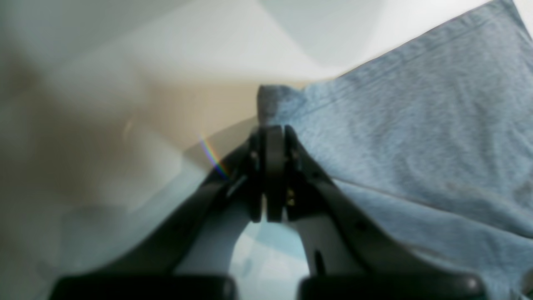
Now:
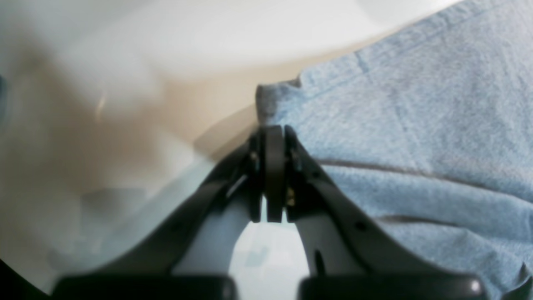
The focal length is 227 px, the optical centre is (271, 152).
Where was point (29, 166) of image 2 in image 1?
out of view
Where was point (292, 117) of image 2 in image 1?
hidden
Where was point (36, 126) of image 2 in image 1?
out of view
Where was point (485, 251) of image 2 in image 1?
hidden
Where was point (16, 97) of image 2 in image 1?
out of view
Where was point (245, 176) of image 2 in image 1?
on the gripper
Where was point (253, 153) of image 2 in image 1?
on the gripper
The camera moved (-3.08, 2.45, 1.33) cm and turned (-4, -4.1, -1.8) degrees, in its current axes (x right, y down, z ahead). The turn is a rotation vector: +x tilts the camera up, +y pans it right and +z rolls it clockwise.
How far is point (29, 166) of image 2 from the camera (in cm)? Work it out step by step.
Same point in image 1: out of view, so can't triangulate
Depth by eye: about 19.6 cm
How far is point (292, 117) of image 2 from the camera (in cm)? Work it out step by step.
Same point in image 1: hidden, so can't triangulate
Depth by eye: about 18.7 cm
